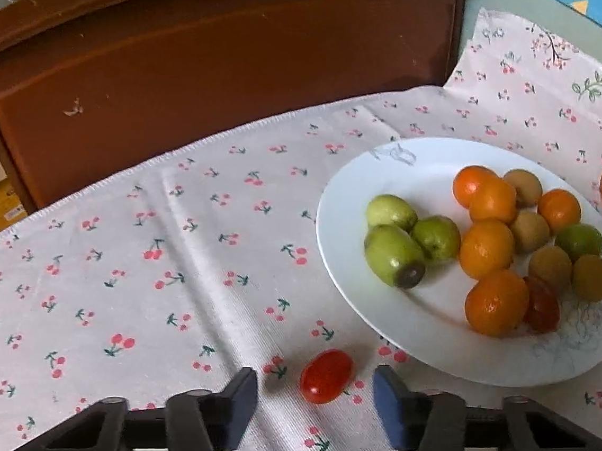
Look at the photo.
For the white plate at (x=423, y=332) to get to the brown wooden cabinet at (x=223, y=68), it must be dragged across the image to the left.
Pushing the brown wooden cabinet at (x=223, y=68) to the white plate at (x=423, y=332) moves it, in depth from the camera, closer
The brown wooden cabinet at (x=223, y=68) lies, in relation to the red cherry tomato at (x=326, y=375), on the left side of it in the image.
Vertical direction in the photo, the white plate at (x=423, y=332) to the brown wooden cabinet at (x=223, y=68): up.
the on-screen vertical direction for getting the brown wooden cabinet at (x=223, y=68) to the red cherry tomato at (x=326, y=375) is down
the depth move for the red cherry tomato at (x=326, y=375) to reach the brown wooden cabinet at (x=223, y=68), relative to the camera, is farther
